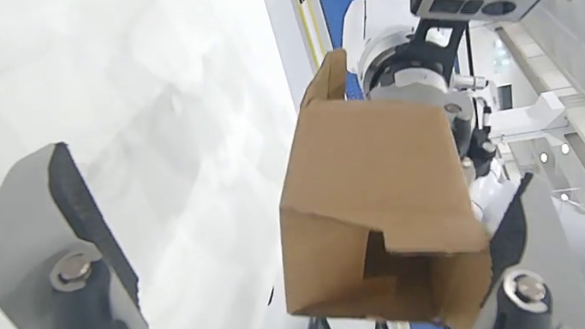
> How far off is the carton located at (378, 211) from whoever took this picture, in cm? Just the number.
16.3
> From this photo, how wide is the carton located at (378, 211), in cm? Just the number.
7.9
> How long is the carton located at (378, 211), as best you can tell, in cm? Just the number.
11.3
